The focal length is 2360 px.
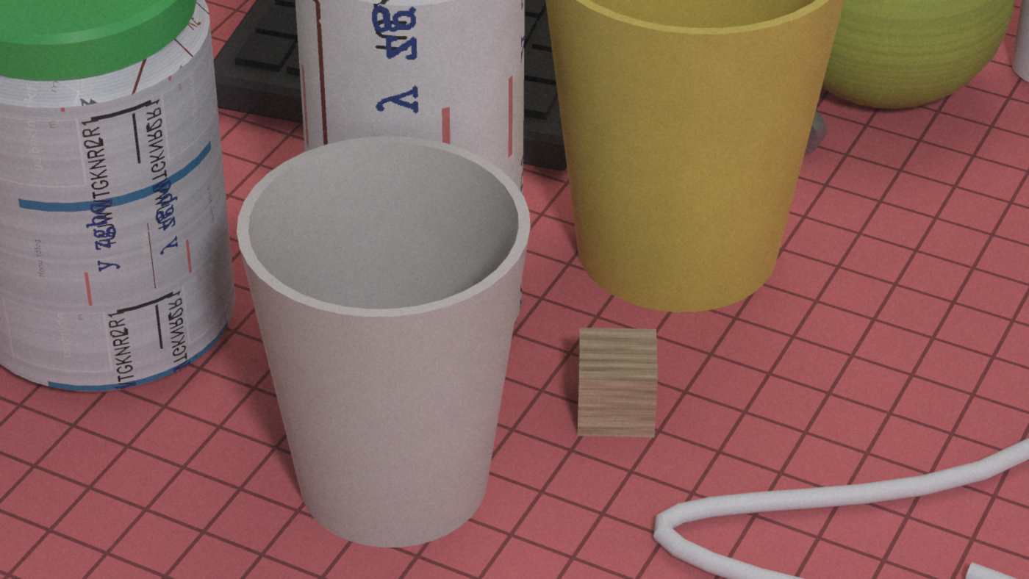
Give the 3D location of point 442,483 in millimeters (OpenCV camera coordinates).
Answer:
(-19, 53, 638)

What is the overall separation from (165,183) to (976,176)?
282mm

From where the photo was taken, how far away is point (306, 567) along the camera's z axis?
0.646m

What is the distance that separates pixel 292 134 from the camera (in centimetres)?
80.2

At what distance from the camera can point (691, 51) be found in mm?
653

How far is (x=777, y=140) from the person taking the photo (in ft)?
2.260

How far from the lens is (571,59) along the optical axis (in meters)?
0.682

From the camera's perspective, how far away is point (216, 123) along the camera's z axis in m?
0.676

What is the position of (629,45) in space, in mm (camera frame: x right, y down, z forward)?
(32, -68, 658)

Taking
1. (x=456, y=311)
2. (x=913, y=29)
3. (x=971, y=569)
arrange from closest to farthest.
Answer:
(x=456, y=311), (x=971, y=569), (x=913, y=29)

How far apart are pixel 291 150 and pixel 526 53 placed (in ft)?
0.293

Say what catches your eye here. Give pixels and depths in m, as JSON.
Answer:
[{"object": "block", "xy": [617, 382], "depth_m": 0.673}]

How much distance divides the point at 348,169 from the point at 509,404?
97 millimetres

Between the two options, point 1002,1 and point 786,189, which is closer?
point 786,189

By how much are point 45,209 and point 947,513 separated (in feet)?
0.870

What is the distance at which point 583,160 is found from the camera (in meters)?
0.706

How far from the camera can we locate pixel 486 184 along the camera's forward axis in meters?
0.633

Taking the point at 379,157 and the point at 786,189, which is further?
the point at 786,189
